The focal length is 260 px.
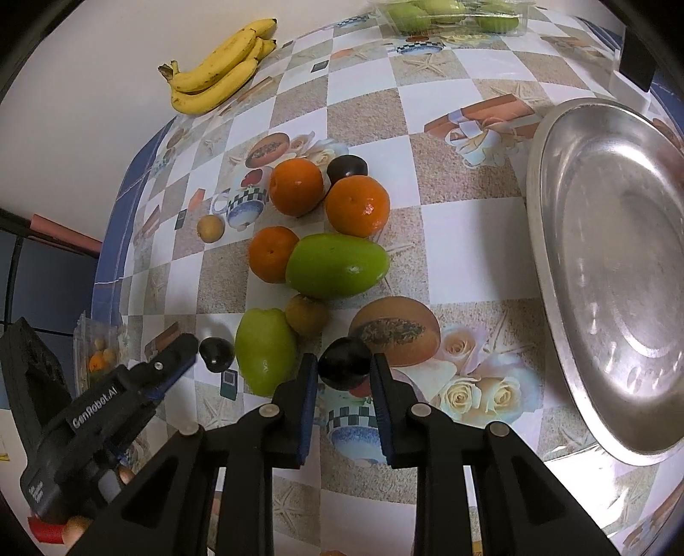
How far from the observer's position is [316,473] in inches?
5.72

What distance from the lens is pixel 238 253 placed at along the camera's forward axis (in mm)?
206

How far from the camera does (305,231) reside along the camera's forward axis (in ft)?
0.59

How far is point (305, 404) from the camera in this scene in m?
0.08

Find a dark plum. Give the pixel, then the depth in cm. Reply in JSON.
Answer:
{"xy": [345, 363], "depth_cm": 11.7}

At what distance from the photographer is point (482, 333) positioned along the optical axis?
0.407 ft

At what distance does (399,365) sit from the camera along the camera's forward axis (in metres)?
0.14

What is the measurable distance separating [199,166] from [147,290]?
0.566ft

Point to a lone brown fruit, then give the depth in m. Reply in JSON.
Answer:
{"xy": [210, 228], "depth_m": 0.202}

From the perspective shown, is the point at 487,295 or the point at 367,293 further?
the point at 367,293

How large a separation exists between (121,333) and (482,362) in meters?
0.46

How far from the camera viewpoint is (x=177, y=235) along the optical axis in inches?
10.17

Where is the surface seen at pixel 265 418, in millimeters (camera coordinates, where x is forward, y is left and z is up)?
(71, 23, -38)

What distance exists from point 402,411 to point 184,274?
24.8 cm

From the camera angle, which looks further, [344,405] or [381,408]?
[344,405]

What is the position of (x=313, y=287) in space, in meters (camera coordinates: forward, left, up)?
(0.138, 0.014, 0.004)

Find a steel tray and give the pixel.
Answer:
(607, 273)

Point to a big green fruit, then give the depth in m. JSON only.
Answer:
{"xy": [337, 265], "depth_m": 0.131}

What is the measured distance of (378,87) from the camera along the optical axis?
17.6 cm

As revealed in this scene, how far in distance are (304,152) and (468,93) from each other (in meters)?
0.15

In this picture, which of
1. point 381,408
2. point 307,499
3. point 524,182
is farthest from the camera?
point 307,499
